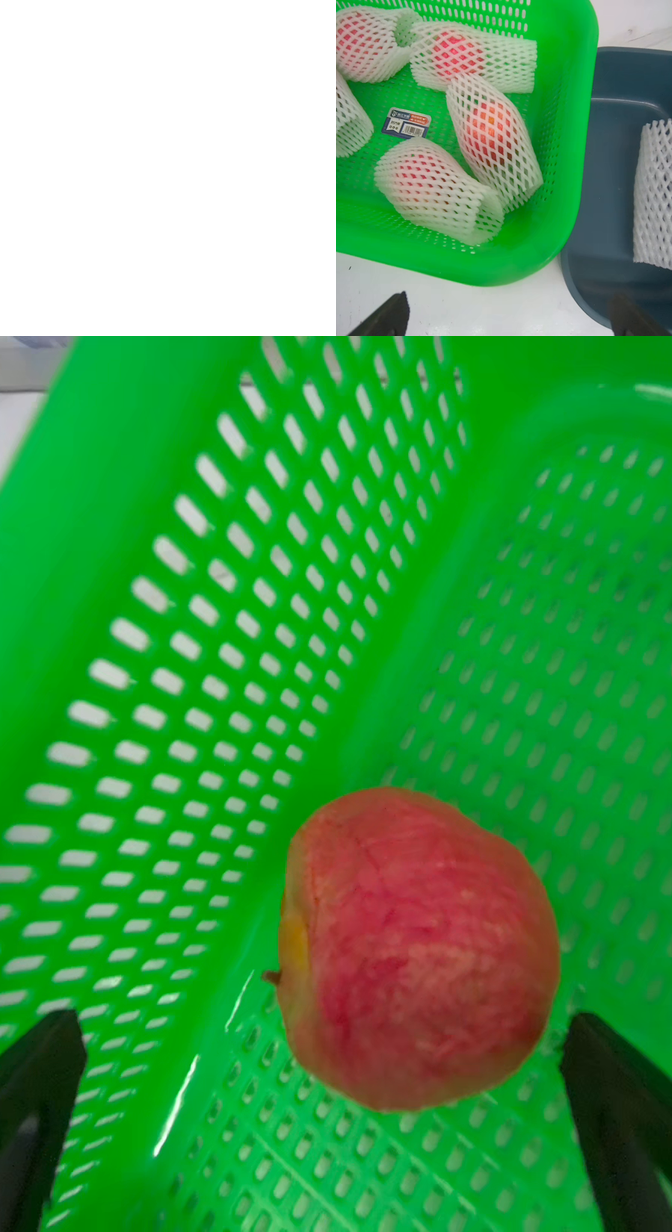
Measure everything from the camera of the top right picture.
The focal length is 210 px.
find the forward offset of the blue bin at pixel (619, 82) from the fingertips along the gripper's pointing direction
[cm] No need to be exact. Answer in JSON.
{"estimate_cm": 21}
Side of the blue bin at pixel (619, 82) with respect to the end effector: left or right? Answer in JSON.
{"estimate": "right"}
